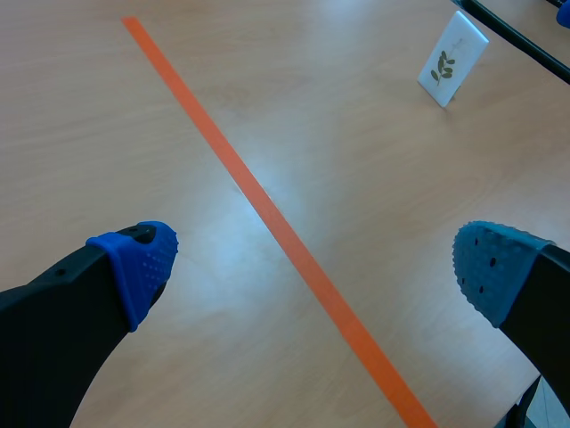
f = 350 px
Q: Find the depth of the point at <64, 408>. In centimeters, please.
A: About 7.2 centimeters
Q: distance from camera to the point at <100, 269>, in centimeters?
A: About 8.2 centimeters
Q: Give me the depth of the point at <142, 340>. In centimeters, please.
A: About 25.4 centimeters
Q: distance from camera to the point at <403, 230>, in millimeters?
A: About 347 millimeters
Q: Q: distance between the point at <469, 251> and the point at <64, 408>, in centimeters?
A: About 10.8 centimeters
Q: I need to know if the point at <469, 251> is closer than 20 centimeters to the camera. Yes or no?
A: Yes
